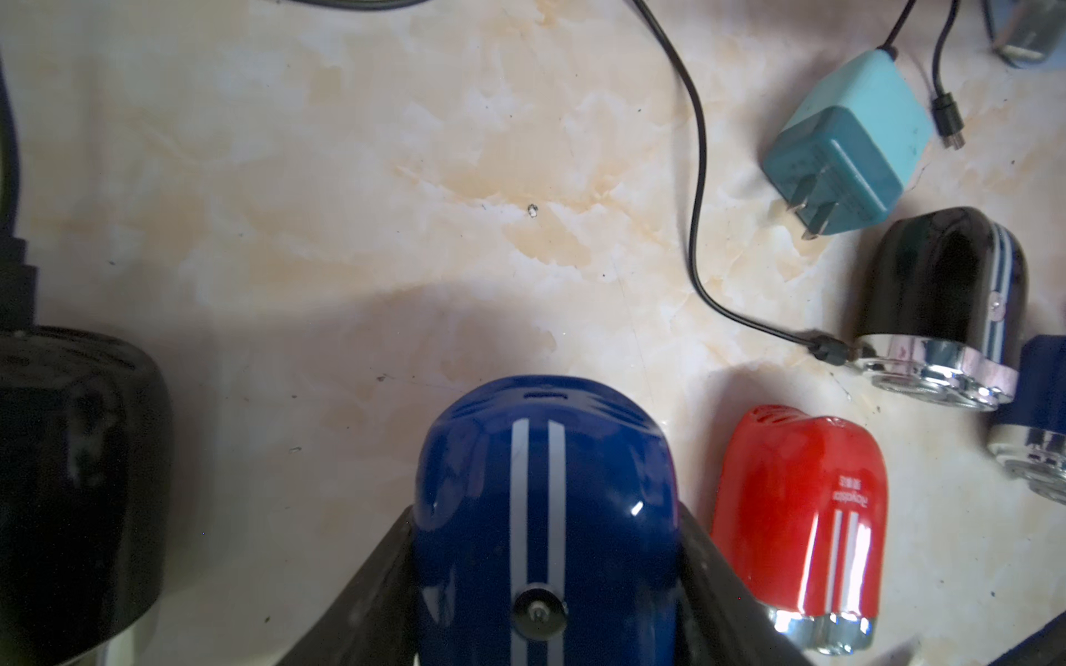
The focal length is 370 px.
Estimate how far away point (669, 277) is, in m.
0.134
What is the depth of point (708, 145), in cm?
13.8
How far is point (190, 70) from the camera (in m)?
0.094
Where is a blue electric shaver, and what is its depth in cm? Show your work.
Location: (541, 462)
Opposite edges: (412, 520), (679, 520)
Span in pixels = 679 - 412 = 267 px
Physical span ≈ 5.2 cm
Distance = focal length × physical span / span in pixels = 370 × 5.2 / 267 = 7.2 cm
